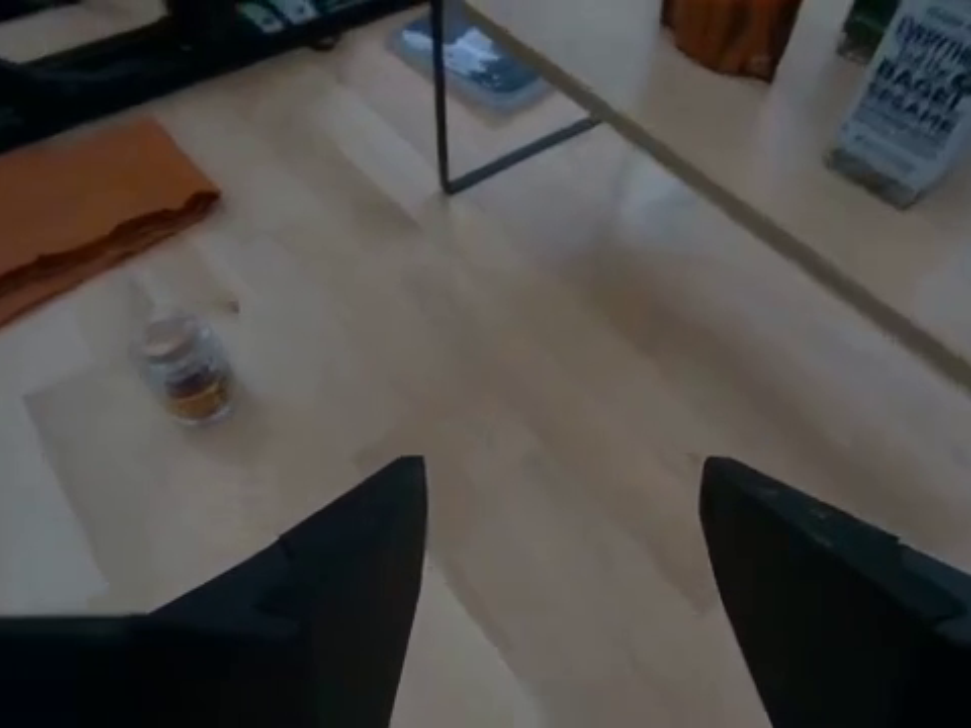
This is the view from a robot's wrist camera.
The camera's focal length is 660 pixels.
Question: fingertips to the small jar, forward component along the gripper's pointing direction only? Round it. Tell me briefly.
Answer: 21 centimetres forward.

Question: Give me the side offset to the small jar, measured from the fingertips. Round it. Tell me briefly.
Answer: 17 centimetres left to line up with the small jar.

